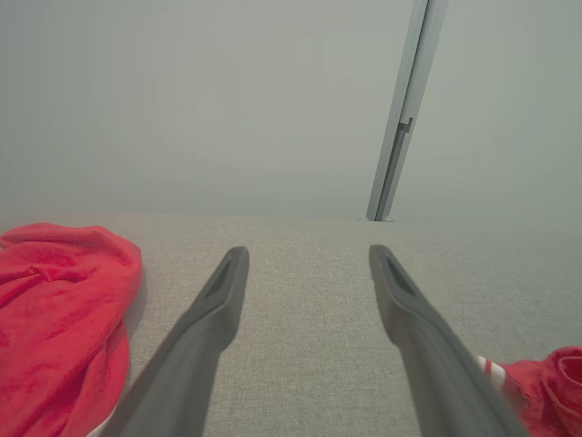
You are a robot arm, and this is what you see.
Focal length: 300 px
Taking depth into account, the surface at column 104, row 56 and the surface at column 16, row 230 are 45.4 cm apart.
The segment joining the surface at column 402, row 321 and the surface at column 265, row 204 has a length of 69.2 cm.
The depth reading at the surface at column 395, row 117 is 69.9 cm.
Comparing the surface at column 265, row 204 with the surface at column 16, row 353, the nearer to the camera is the surface at column 16, row 353.
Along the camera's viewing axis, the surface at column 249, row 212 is 75.9 cm out.
